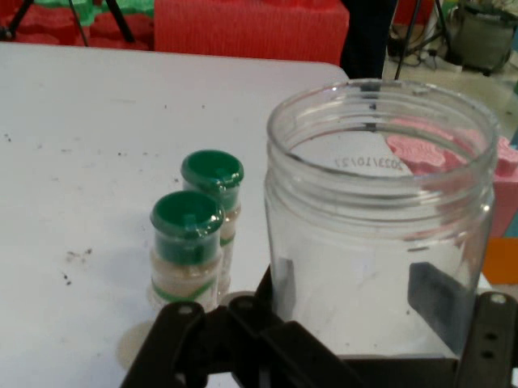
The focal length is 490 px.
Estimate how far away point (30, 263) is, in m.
0.35
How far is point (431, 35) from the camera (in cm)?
250.1
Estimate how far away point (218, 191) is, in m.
0.27
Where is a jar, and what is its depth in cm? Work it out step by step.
Pixel: (186, 217)
Edge pixels: (152, 248), (221, 252)
Size in pixels = √((221 − 152)² + (252 − 248)²) = 69 px
Real size ≈ 3.5 cm
Depth = focal length × real size / size in pixels = 490 × 3.5 / 69 = 24.9 cm
